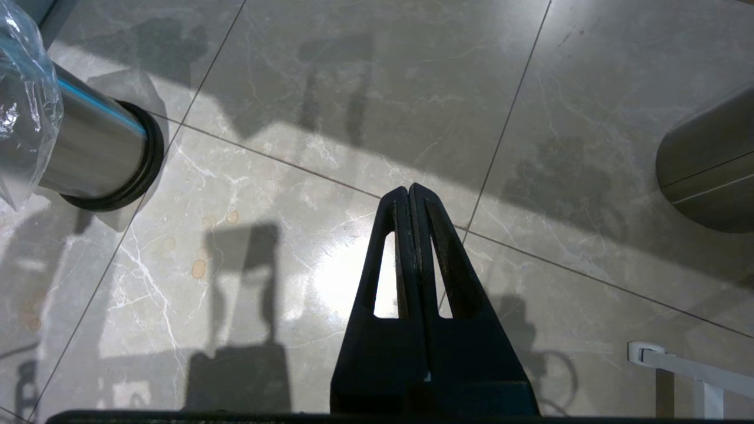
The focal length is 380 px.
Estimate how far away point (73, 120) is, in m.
0.563
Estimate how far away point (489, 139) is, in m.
0.689
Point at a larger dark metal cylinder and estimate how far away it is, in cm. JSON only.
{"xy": [106, 159], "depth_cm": 63.7}
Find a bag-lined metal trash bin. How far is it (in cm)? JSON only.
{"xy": [705, 153], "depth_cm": 55.8}
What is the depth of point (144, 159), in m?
0.709
